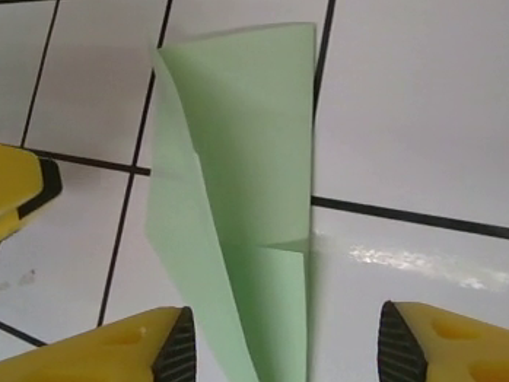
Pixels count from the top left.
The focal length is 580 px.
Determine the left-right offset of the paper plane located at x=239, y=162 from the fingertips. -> 19 mm left
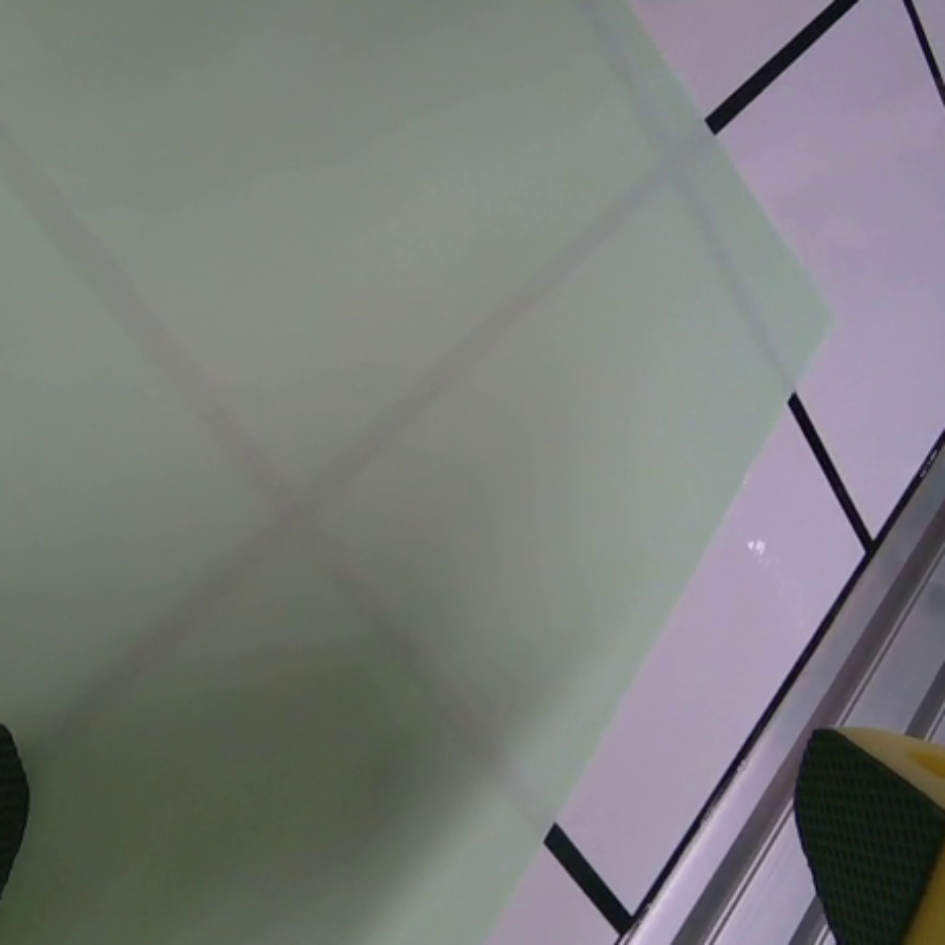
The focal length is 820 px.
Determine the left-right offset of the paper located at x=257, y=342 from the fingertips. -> 21 mm left
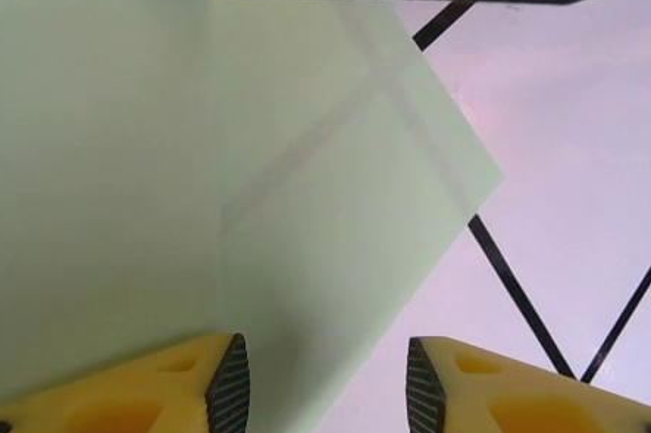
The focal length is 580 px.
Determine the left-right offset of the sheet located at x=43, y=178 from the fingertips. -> 42 mm left
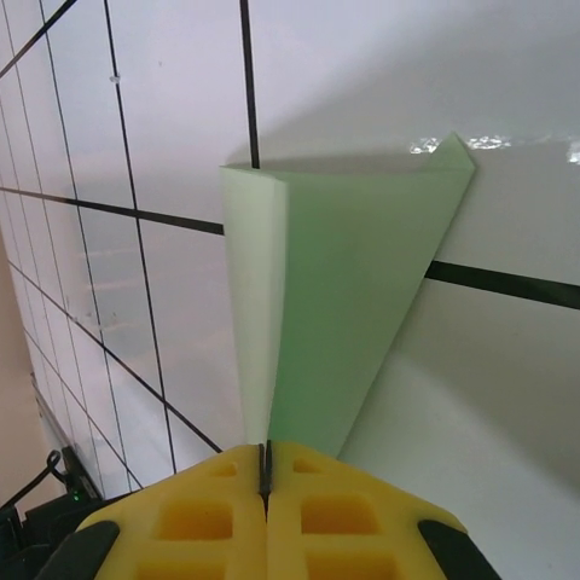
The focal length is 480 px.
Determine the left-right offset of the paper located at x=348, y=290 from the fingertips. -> 15 mm right
